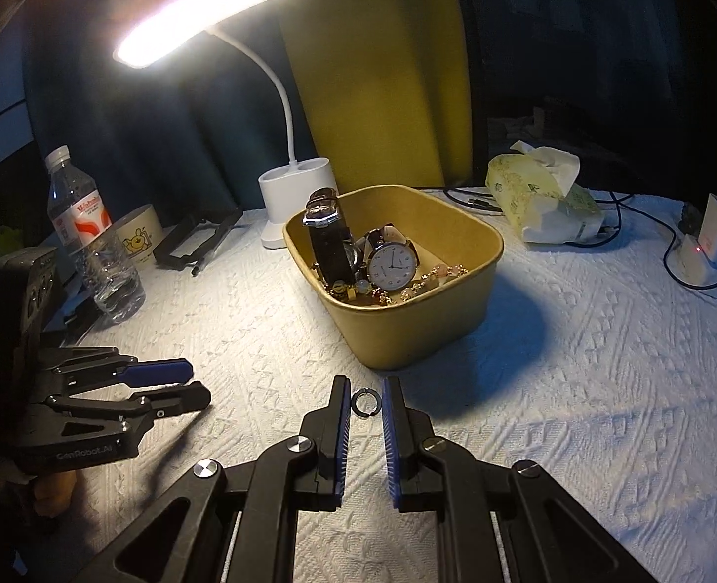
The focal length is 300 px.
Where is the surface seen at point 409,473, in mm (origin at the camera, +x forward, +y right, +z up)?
(68, 13, -47)

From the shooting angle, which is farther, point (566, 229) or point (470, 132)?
point (470, 132)

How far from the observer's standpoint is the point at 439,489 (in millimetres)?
62

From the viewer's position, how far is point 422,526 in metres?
0.100

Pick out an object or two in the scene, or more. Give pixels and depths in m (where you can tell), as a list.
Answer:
- cup [138, 237]: 0.363 m
- silver ring [364, 403]
- tissue pack [545, 200]: 0.209 m
- water bottle [96, 234]

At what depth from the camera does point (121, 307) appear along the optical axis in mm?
277

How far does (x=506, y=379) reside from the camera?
15.0 centimetres

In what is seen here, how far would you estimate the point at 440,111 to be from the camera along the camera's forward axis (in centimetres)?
31.2

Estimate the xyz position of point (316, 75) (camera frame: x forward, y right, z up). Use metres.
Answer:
(0.305, -0.053, 0.269)

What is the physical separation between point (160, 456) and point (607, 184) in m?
0.606

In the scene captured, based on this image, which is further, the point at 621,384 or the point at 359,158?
the point at 359,158

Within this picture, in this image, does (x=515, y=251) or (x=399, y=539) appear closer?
(x=399, y=539)

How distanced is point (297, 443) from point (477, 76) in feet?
1.270

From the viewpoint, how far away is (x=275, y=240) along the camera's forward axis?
1.076ft

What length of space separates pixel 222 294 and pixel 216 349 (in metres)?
0.077

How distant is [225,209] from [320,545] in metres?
0.489

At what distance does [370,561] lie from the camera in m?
0.091

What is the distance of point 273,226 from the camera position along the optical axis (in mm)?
361
